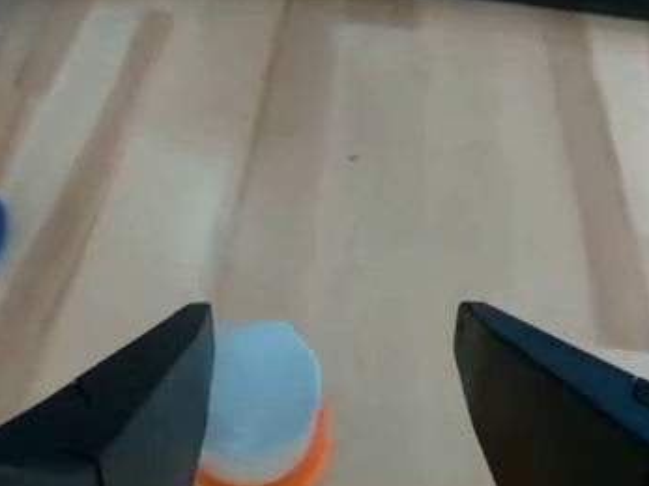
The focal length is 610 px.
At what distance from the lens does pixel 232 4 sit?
1.054 ft

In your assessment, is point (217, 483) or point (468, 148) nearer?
point (217, 483)

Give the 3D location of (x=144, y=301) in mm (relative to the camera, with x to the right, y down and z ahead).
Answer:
(-66, 22, 223)

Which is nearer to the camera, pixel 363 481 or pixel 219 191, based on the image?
pixel 363 481

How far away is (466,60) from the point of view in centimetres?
31.3

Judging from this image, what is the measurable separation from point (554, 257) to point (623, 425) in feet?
0.632

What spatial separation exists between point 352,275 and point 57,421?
7.00 inches

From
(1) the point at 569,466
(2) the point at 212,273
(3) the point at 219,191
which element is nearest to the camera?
(1) the point at 569,466

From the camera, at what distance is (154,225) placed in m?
0.241

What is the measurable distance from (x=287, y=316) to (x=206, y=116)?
106 millimetres

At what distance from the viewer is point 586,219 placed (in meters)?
0.263

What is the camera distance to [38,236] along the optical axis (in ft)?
0.765

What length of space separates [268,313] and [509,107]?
0.159m

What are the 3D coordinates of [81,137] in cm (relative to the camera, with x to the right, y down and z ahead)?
(-10.6, -4.6, 26.2)

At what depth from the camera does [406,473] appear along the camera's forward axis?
0.199m

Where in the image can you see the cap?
(260, 391)

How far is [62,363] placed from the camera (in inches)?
8.14

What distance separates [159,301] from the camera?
0.733ft
